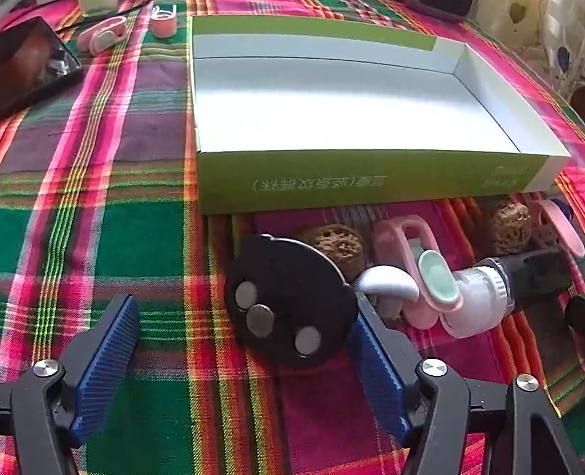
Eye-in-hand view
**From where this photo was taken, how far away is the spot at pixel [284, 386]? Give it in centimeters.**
11.2

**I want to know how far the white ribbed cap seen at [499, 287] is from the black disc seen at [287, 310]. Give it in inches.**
3.3

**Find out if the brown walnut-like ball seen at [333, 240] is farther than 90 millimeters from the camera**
Yes

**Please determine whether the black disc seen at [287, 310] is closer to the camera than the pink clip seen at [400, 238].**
Yes

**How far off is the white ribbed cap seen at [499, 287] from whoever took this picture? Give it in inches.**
4.6

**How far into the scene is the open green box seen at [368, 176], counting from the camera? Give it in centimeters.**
14.4

